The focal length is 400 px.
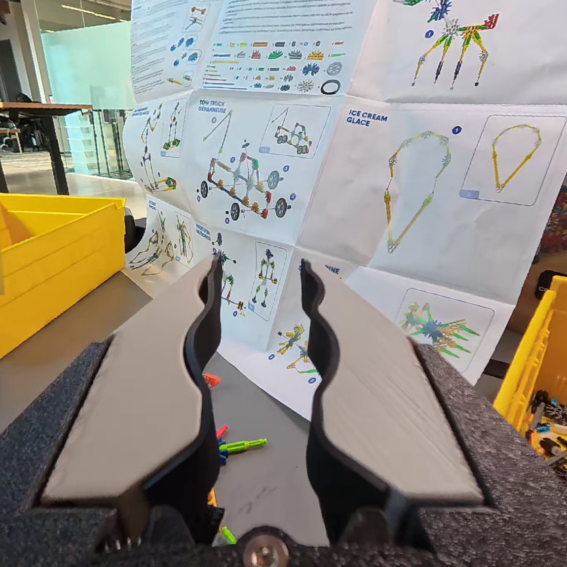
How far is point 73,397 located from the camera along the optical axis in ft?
0.253

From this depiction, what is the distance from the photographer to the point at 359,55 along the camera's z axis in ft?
1.249

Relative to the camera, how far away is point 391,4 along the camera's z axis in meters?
0.375

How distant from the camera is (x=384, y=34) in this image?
14.69 inches

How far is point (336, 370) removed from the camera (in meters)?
0.087

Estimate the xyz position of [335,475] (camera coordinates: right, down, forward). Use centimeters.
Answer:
(0.9, 3.5, 7.0)

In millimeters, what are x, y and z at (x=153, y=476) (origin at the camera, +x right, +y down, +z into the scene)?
(-22, 32, 63)

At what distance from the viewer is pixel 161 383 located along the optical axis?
0.082 meters

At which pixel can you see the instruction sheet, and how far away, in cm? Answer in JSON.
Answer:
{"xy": [381, 148], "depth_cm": 36.0}

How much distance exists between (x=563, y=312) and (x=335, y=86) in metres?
0.275

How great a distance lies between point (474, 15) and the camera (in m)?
0.335

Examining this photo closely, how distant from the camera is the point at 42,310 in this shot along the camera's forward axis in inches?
16.36

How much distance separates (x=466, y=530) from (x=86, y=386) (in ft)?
0.240
